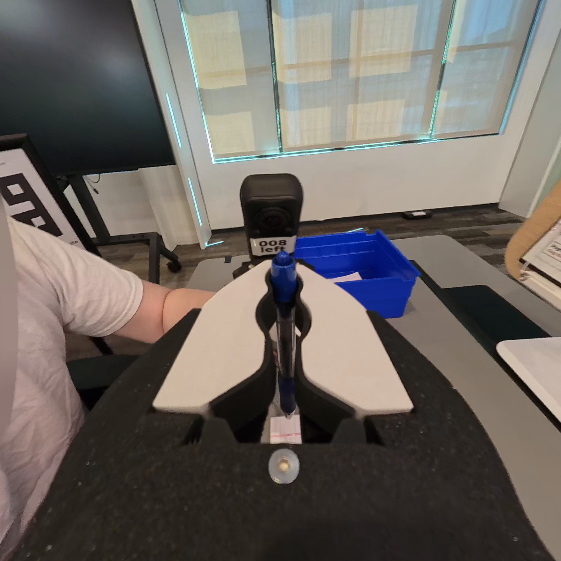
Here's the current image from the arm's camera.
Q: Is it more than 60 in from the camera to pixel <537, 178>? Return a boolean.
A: true
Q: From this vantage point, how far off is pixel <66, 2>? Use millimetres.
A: around 1164 mm
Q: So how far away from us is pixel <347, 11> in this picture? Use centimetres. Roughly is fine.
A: around 219 cm
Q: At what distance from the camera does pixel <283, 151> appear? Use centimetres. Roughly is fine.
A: around 270 cm
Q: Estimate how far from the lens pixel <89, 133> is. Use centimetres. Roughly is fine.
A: around 140 cm
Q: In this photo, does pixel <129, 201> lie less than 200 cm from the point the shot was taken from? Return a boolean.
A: false
